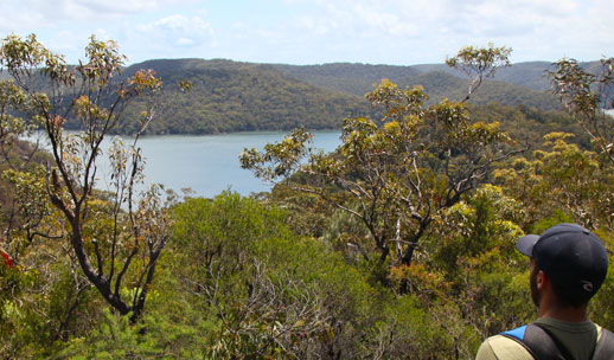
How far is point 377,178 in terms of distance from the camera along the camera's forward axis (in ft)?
40.7

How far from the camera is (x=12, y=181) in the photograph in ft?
47.2

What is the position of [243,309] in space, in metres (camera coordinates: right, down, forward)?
(-0.72, 1.46, 5.57)

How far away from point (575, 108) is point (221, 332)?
30.6 feet

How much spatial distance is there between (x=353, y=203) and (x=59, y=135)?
10.9 meters

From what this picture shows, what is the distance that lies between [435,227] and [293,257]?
11.4 feet

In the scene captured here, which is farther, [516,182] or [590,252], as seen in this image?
[516,182]

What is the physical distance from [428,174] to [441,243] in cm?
216

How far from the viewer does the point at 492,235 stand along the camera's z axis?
1372 centimetres

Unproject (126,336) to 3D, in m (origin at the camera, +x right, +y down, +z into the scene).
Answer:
(-2.98, 2.59, 8.00)

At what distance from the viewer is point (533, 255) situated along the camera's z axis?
1653 millimetres

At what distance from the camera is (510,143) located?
42.5ft

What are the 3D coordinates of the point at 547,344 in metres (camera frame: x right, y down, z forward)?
(0.68, 0.47, 1.49)

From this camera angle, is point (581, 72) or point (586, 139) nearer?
point (581, 72)

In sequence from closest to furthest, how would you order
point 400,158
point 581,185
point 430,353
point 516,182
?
point 430,353 → point 400,158 → point 581,185 → point 516,182

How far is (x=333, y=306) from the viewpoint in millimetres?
9242

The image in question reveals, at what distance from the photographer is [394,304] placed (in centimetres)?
1043

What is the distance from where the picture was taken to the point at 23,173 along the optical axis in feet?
46.7

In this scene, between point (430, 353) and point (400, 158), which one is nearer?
point (430, 353)

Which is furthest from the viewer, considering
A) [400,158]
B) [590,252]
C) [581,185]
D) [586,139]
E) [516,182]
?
[586,139]

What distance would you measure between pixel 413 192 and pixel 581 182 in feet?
18.1

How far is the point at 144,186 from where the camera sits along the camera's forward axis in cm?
1069

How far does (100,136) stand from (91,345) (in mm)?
3657
